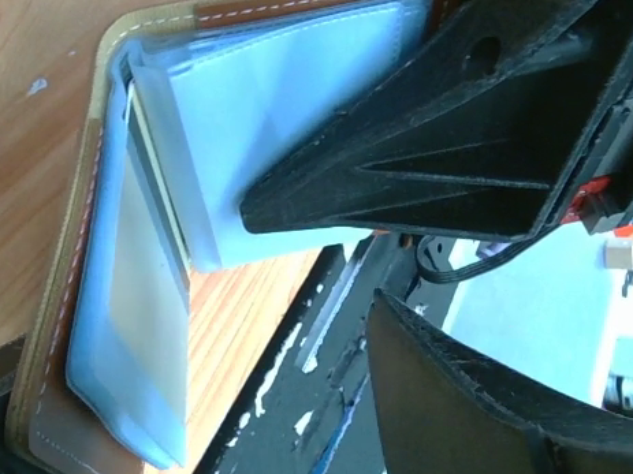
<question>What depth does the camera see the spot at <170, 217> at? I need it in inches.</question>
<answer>The z-distance from the camera to the spot at <170, 217> is 5.8 in.</answer>
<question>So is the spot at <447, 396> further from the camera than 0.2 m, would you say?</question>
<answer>nope</answer>
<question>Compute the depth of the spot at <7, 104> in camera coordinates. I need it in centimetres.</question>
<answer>From where the picture was taken, the spot at <7, 104> is about 15.2 cm away.</answer>
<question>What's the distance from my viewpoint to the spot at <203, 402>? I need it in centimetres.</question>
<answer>Seen from the camera, the spot at <203, 402> lies at a depth of 21.8 cm.</answer>
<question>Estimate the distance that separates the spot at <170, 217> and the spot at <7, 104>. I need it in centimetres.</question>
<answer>Taking depth into account, the spot at <170, 217> and the spot at <7, 104> are 5.7 cm apart.</answer>
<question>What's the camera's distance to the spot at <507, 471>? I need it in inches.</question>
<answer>Looking through the camera, the spot at <507, 471> is about 2.9 in away.</answer>
